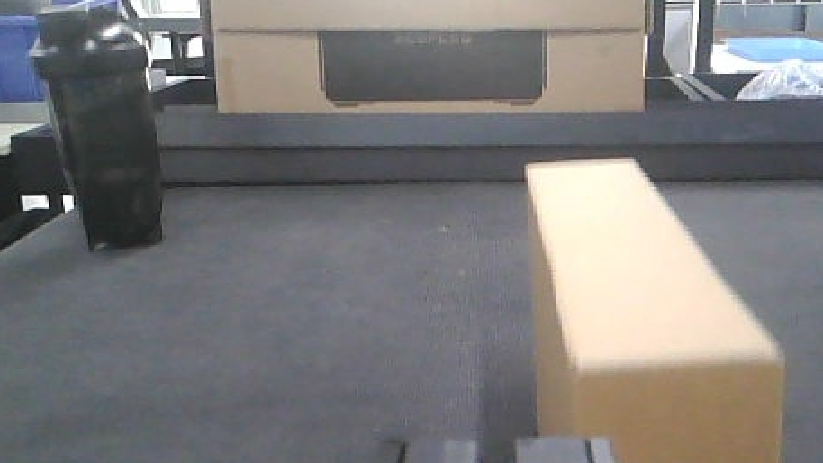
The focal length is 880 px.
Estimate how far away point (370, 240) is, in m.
0.792
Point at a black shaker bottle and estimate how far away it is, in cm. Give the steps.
Pixel: (103, 119)
Opposite edges: (84, 9), (114, 247)
Span in the image = sqrt((114 - 84)^2 + (247 - 9)^2) = 240 px
Physical span ≈ 19.9 cm
Distance from the camera = focal length * physical span / span in the image = 880 * 19.9 / 240 = 73.0 cm
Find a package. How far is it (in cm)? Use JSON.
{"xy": [643, 299], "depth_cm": 26.4}
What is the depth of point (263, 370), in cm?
55.0
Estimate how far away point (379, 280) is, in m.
0.696
